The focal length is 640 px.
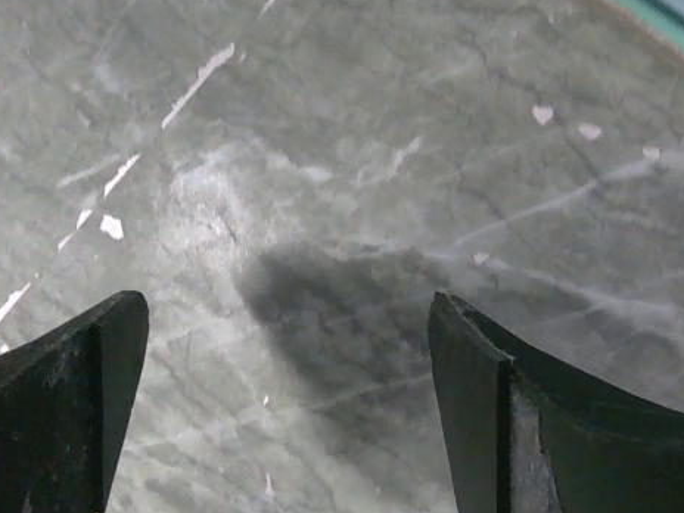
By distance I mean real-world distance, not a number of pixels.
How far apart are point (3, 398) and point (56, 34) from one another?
0.138m

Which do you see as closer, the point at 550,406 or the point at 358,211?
the point at 550,406

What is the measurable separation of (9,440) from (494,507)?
70mm

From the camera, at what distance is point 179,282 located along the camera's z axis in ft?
0.591

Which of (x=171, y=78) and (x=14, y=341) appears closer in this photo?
(x=171, y=78)

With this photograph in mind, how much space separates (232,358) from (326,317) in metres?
0.031

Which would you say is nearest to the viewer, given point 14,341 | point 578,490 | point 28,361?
point 578,490

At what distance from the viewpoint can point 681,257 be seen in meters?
0.140

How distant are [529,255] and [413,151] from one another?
3.7 centimetres

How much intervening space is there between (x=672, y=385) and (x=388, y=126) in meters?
0.086

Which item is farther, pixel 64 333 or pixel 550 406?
pixel 64 333

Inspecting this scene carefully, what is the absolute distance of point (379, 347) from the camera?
0.164 m

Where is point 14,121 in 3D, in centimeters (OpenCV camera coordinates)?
(-10.2, -4.2, 19.2)

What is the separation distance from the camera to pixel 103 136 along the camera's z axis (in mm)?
182

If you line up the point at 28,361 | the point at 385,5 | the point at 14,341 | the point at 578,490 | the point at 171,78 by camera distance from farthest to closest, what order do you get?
the point at 14,341 > the point at 171,78 > the point at 385,5 > the point at 28,361 > the point at 578,490

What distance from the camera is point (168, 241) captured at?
0.589ft

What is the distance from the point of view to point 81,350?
0.108m

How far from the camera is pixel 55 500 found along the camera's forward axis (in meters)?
0.097

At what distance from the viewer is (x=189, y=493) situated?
0.614 feet

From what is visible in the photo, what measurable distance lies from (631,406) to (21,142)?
183mm

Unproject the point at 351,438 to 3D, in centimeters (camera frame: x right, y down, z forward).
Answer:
(0.2, 4.7, 16.9)

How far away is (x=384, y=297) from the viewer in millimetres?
162

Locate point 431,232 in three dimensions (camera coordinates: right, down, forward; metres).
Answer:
(0.021, -0.006, 0.156)
